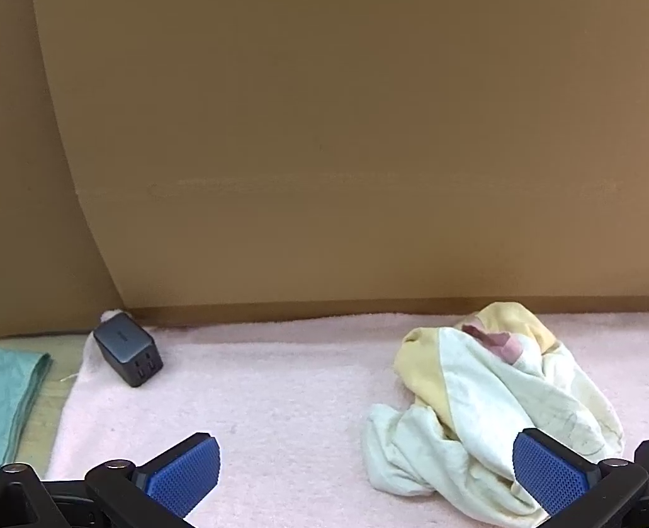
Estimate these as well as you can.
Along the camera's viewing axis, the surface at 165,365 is 438 mm out.
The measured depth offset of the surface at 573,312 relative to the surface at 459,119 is 138 mm.
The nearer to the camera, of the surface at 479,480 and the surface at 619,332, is the surface at 479,480.
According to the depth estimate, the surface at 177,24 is 280 mm from the camera.
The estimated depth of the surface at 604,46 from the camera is 273 mm.
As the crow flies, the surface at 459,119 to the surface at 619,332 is 306 mm.
